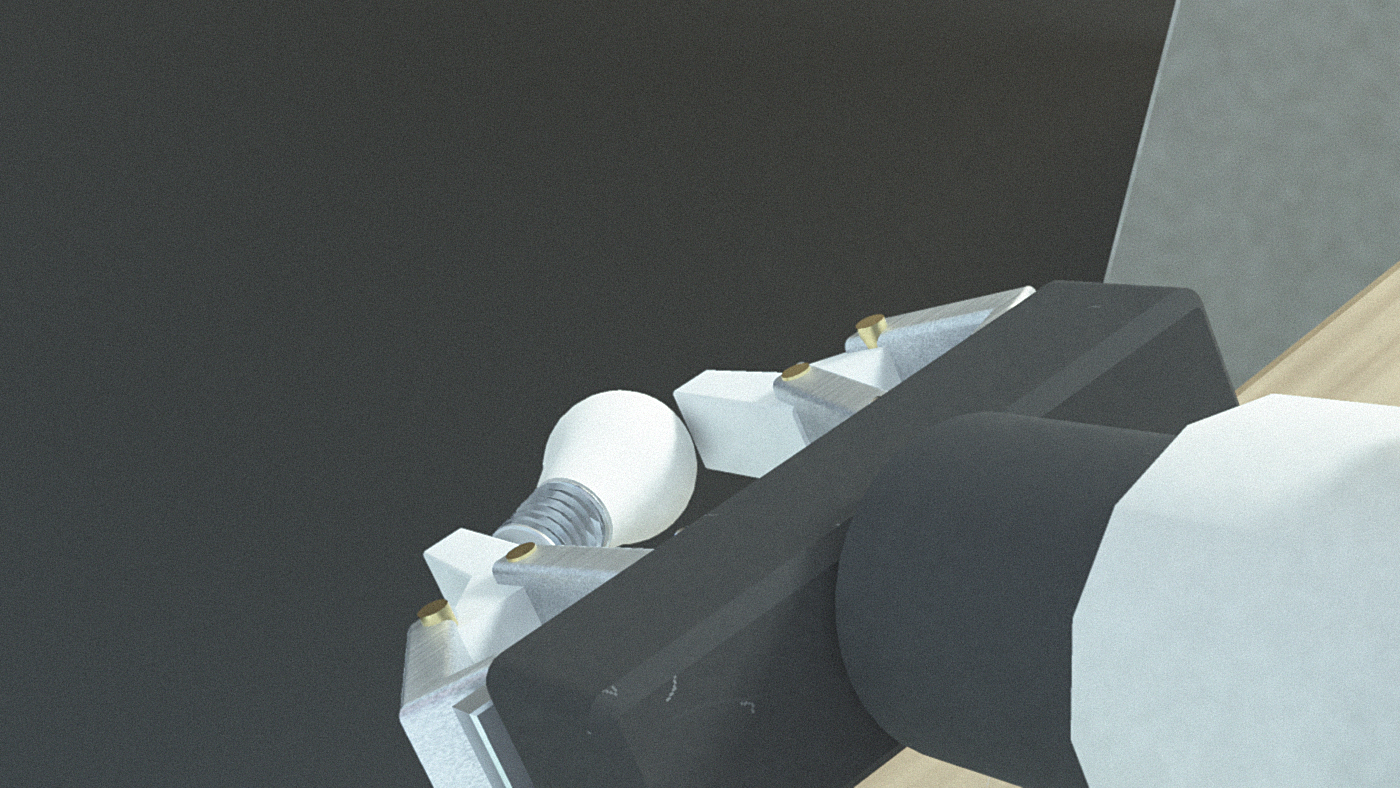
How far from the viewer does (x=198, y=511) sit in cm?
141.8

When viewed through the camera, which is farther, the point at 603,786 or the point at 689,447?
the point at 689,447

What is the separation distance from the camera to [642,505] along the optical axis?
375 millimetres

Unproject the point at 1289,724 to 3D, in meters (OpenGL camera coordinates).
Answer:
(0.052, -0.029, -0.218)

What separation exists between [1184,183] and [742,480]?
0.32 meters

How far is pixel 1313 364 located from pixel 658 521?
0.767 feet

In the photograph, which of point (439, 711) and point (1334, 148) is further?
point (1334, 148)

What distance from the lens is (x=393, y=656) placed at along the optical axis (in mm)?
1372

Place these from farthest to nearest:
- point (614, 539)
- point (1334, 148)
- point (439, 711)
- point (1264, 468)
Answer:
point (1334, 148), point (614, 539), point (439, 711), point (1264, 468)

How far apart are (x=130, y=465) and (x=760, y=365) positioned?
0.37 m

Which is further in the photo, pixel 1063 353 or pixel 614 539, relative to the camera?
pixel 614 539

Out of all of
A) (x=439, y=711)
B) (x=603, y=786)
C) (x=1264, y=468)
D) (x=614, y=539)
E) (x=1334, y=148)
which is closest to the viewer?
(x=1264, y=468)

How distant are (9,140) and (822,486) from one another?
4.372 ft

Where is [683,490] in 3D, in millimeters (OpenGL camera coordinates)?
(-3, -15, -380)

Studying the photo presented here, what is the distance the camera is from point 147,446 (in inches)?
56.66

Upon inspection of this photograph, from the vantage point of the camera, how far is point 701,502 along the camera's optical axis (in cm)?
141.9

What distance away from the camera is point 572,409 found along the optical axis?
1.257 ft

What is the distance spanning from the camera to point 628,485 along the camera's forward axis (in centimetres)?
37.3

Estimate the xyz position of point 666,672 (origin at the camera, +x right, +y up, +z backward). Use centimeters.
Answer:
(-0.4, -3.2, -27.9)

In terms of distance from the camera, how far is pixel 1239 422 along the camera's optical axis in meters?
0.25

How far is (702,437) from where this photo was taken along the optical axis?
1.265 feet

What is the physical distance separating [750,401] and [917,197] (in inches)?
46.05
